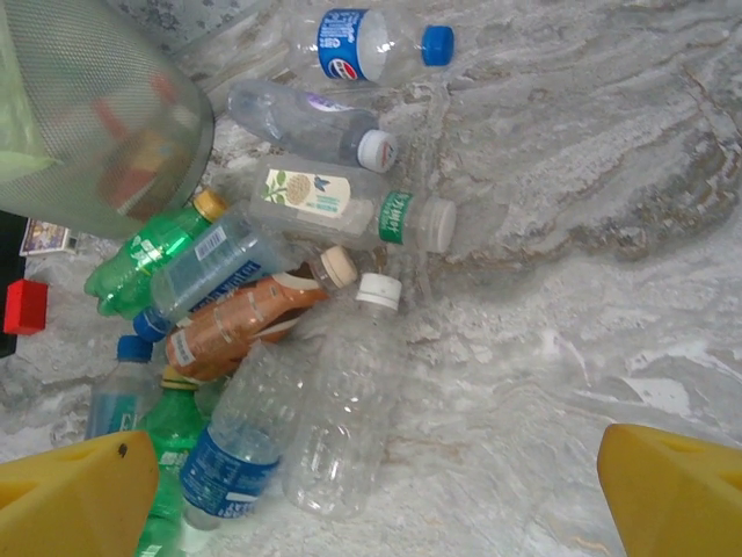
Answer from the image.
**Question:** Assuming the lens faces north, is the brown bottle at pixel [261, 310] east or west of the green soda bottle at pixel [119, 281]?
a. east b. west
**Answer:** a.

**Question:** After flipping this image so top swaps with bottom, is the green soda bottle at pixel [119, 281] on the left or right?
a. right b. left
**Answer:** b.

